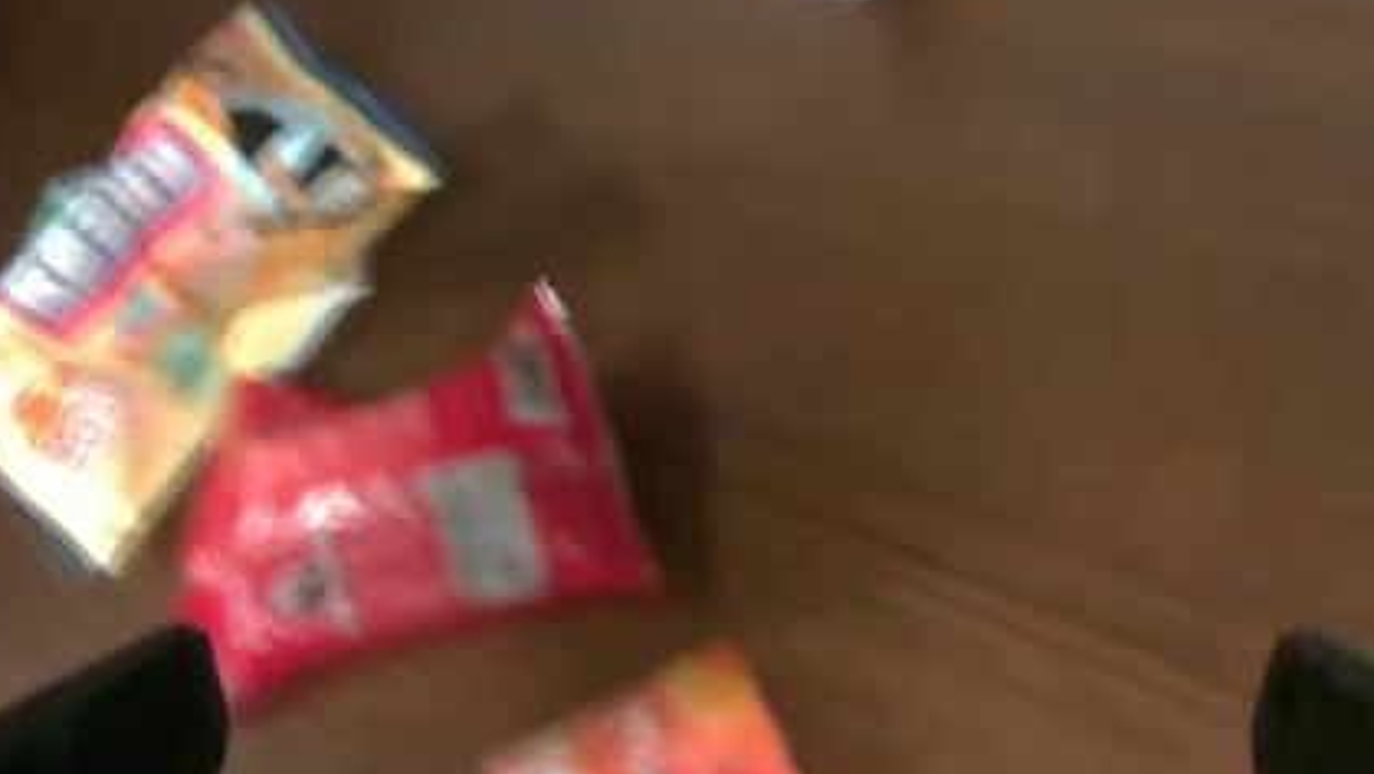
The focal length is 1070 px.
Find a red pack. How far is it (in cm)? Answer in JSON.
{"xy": [404, 519], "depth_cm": 32.4}
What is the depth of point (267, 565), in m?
0.325
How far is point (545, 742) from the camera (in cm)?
28.5
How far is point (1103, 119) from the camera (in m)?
0.439
